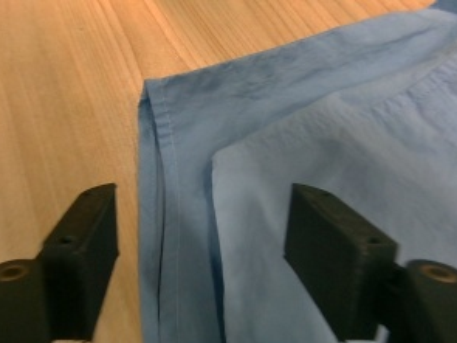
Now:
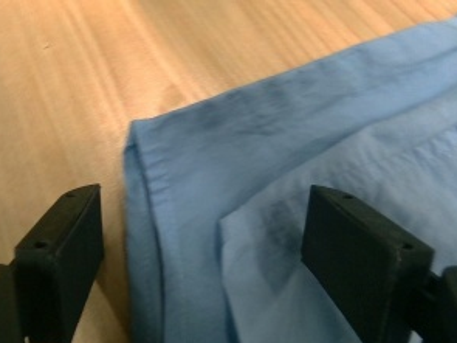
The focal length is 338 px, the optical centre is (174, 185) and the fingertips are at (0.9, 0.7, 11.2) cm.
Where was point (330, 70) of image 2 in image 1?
[309, 48]
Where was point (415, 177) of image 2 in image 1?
[372, 129]
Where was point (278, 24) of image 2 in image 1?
[272, 12]
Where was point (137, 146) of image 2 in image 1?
[148, 100]
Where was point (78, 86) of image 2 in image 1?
[105, 58]
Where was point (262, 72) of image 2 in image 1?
[255, 50]
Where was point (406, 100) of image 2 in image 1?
[372, 73]
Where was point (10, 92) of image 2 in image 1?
[52, 62]
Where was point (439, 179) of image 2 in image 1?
[391, 131]
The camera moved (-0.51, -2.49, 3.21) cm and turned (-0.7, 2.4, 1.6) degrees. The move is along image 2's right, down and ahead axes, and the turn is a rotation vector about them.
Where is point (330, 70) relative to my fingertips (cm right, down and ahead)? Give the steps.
Same point in image 1: (309, 48)
Lens distortion: small
Without the rotation = (309, 48) rotated by (0.7, -2.4, -1.6) degrees = (290, 42)
Disparity in x = 290 − 330 = -40 px
Pixels from centre = 290 − 174 = 116 px
Depth = (focal length × move right − pixels from centre × move ahead) ÷ disparity = (338 × (-0.51) − 116 × 3.21) ÷ (-40) = (-172.38 − 372.36) ÷ (-40) = -544.74 ÷ (-40) = 13.6 cm
Right of the camera = (x − centre x) × depth ÷ focal length = (330 − 174) × 13.6 ÷ 338 = 6.3 cm
Down from the camera = (y − centre y) × depth ÷ focal length = (70 − 185) × 13.6 ÷ 338 = -4.6 cm
From the fingertips = (right, down, depth) − fingertips = (6.3, -4.6, 13.6) − (0.9, 0.7, 11.2) = (5.4, -5.3, 2.4) cm
If I closed now, would that point be between the fingertips? no
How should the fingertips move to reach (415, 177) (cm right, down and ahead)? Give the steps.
Same point in image 1: (372, 129)
Lens distortion: small
Without the rotation = (372, 129) rotated by (0.7, -2.4, -1.6) degrees = (352, 121)
Disparity in x = 352 − 415 = -63 px
Pixels from centre = 352 − 174 = 178 px
Depth = (focal length × move right − pixels from centre × move ahead) ÷ disparity = (338 × (-0.51) − 178 × 3.21) ÷ (-63) = (-172.38 − 571.38) ÷ (-63) = -743.76 ÷ (-63) = 11.8 cm
Right of the camera = (x − centre x) × depth ÷ focal length = (415 − 174) × 11.8 ÷ 338 = 8.4 cm
Down from the camera = (y − centre y) × depth ÷ focal length = (177 − 185) × 11.8 ÷ 338 = -0.3 cm
From the fingertips = (right, down, depth) − fingertips = (8.4, -0.3, 11.8) − (0.9, 0.7, 11.2) = (7.5, -1.0, 0.6) cm
If I closed now, would that point be between the fingertips? no
